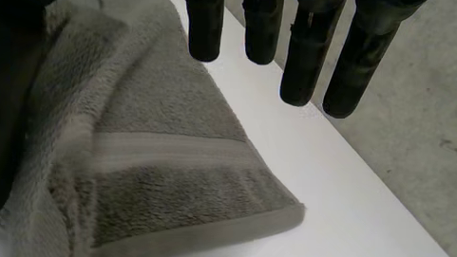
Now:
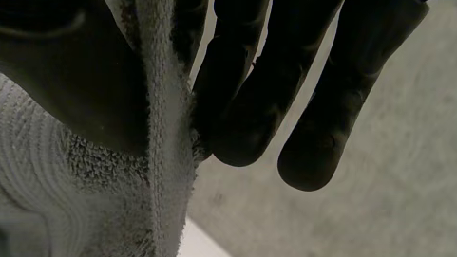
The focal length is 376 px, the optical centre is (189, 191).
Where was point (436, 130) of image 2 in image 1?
out of view
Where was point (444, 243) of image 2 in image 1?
out of view
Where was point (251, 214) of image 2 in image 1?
[376, 87]
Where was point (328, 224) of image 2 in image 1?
out of view
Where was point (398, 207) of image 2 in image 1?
out of view
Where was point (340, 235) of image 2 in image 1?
out of view
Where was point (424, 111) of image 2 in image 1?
out of view
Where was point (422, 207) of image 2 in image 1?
out of view
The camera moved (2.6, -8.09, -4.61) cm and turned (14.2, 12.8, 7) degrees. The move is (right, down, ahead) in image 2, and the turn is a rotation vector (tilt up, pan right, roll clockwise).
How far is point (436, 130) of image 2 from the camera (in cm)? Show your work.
Match in image 1: out of view, so can't triangulate
Estimated depth: about 59.8 cm
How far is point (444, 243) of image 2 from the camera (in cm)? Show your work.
Match in image 1: out of view, so can't triangulate
Estimated depth: about 60.7 cm
